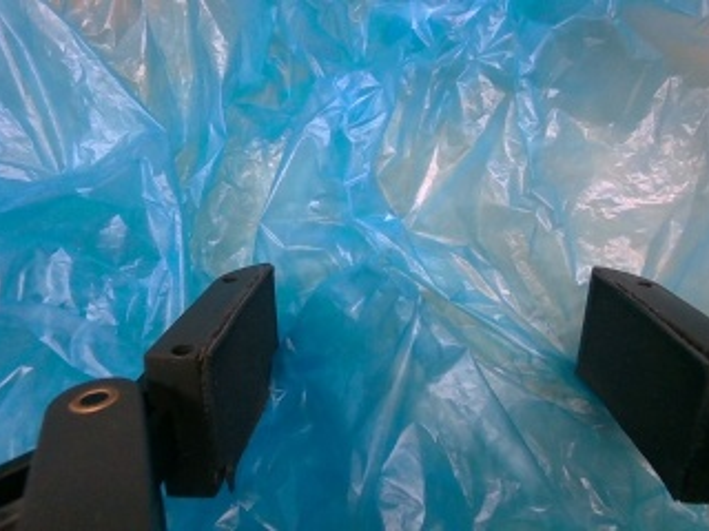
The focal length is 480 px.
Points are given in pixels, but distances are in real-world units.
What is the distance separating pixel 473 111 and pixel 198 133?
8.1cm

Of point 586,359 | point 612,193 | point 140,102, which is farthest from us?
point 140,102

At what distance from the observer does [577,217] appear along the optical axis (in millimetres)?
120

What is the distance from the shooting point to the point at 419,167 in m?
0.131

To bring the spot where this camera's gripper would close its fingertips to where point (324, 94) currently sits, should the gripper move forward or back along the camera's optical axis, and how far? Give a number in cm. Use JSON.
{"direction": "forward", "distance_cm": 3.7}

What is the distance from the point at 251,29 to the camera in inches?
6.30

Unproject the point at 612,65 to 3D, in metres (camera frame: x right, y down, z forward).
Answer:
(0.084, -0.065, 0.151)

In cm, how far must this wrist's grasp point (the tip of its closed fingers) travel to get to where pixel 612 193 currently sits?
6.0

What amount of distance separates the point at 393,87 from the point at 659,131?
79mm

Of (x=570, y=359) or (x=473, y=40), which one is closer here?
(x=570, y=359)

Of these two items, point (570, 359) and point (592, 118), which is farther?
point (592, 118)

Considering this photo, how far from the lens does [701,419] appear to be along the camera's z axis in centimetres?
6.2

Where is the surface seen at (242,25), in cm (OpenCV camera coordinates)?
(-3.7, -7.9, 16.1)

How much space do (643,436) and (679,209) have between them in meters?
0.076

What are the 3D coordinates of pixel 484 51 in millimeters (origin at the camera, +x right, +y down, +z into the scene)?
(43, -70, 155)

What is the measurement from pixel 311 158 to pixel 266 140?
0.050 ft

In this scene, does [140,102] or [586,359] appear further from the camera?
[140,102]

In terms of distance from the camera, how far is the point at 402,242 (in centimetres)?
12.3

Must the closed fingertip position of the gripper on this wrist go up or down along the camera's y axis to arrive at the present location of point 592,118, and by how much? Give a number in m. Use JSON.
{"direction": "up", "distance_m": 0.051}

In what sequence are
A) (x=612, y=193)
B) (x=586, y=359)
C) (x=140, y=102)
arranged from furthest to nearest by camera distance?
1. (x=140, y=102)
2. (x=612, y=193)
3. (x=586, y=359)

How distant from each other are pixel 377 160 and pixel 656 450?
0.093m

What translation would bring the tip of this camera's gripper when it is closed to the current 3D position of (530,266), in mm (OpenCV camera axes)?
(28, -6, 7)

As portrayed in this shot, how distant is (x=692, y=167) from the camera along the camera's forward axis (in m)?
0.126

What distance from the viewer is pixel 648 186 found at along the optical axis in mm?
125

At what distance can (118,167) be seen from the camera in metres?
0.138

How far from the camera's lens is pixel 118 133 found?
145mm

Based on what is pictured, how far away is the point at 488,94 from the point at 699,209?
0.066m
